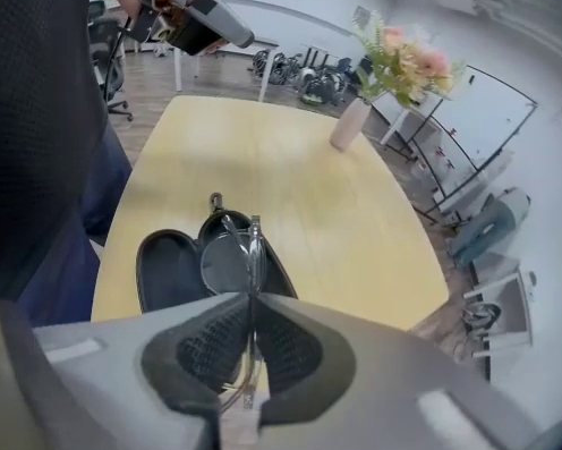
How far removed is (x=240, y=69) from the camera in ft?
8.465

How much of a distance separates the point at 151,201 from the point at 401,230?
482mm

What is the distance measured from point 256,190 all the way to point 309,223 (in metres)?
0.103

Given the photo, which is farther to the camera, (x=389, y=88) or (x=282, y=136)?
(x=282, y=136)

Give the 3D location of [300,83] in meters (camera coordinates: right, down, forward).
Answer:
(0.446, -2.530, 2.512)

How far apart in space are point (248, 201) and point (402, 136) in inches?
162.38

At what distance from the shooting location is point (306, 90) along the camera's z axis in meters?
2.220

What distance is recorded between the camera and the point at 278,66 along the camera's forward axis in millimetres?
2416

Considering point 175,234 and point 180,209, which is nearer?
point 175,234

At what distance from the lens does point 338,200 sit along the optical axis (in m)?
0.327

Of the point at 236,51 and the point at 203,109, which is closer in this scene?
the point at 203,109

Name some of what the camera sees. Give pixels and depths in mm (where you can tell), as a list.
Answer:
- clear-framed glasses (227, 262)
- open case (169, 271): 153 mm

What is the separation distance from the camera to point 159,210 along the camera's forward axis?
0.206m

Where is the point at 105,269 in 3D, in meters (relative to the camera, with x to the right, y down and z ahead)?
(-0.213, 0.062, 0.145)

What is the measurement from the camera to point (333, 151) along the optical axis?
41.5cm

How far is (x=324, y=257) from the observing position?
25.7 centimetres

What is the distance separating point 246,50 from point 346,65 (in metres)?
2.622

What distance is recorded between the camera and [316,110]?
2.410 metres
